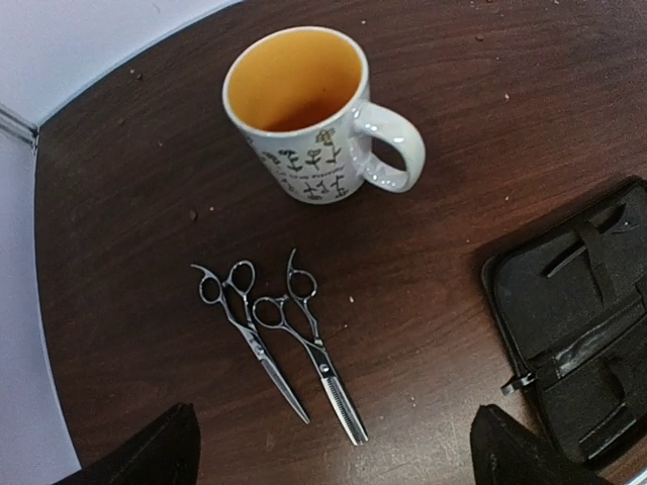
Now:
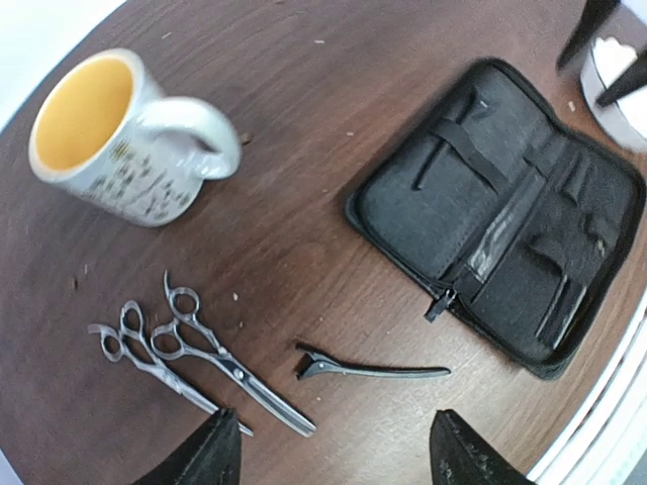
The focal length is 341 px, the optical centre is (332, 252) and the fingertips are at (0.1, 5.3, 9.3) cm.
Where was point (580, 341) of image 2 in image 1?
[610, 463]
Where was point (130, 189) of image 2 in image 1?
[311, 168]
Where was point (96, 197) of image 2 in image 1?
[275, 160]
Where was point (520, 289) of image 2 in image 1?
[584, 397]
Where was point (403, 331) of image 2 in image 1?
[478, 391]
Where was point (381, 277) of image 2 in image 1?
[482, 337]
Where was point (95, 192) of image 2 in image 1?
[278, 156]
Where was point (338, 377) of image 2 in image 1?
[407, 406]
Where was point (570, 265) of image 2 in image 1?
[633, 395]
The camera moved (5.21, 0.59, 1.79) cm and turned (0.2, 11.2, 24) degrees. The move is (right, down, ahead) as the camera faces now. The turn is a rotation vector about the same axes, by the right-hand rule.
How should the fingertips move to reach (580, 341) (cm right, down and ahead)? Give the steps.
Match in image 1: (610, 463)
Lens distortion: too large to triangulate
Depth by eye ≈ 19.8 cm
Right of the camera ≈ 18.2 cm
Down from the camera ≈ 6.5 cm
From the fingertips = (right, down, depth) - fingertips = (18.2, 6.5, 19.8) - (0.1, 5.3, 9.3) = (18.1, 1.2, 10.5) cm
Would closing now pinch that exact spot? no
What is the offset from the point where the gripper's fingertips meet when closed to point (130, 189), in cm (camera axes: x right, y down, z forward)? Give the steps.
Match in image 1: (311, 168)
Lens distortion: too large to triangulate
Depth by eye ≈ 18.7 cm
Right of the camera ≈ -12.7 cm
Down from the camera ≈ -4.0 cm
From the fingertips = (right, down, depth) - fingertips = (-12.7, -4.0, 18.7) - (0.1, 5.3, 9.3) = (-12.8, -9.3, 9.4) cm
Would closing now pinch that exact spot? no
